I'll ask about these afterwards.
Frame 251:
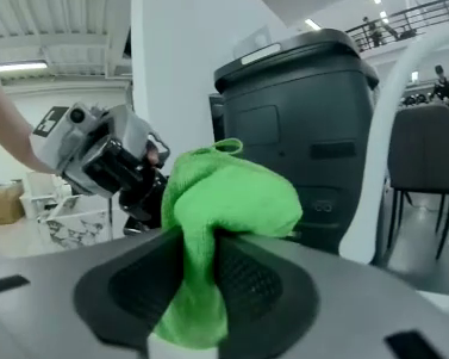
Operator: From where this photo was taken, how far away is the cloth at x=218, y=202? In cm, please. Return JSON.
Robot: {"estimate_cm": 10.6}
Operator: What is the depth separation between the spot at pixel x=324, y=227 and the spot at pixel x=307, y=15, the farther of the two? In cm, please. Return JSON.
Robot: {"estimate_cm": 320.9}
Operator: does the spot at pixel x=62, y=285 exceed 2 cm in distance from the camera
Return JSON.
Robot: {"estimate": true}
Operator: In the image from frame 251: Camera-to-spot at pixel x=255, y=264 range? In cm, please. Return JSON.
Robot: {"estimate_cm": 7.9}
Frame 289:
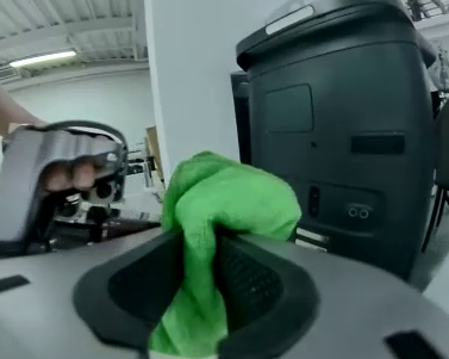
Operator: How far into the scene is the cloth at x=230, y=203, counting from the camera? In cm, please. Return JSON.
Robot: {"estimate_cm": 10.5}
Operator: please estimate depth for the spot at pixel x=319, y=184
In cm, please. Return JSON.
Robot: {"estimate_cm": 44.9}
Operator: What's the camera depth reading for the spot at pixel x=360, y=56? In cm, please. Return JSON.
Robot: {"estimate_cm": 28.1}
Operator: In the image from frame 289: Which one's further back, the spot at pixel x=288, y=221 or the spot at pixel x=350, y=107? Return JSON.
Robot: {"estimate": "spot at pixel x=350, y=107"}
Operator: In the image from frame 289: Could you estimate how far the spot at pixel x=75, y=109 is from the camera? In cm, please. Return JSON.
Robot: {"estimate_cm": 248.7}
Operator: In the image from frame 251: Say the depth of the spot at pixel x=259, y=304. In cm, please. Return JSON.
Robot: {"estimate_cm": 7.8}
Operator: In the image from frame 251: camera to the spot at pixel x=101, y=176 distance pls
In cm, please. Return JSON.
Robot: {"estimate_cm": 16.1}
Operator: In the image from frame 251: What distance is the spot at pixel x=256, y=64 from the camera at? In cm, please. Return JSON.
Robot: {"estimate_cm": 46.6}
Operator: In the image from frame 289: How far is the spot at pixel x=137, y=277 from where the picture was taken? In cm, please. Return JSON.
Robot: {"estimate_cm": 7.1}
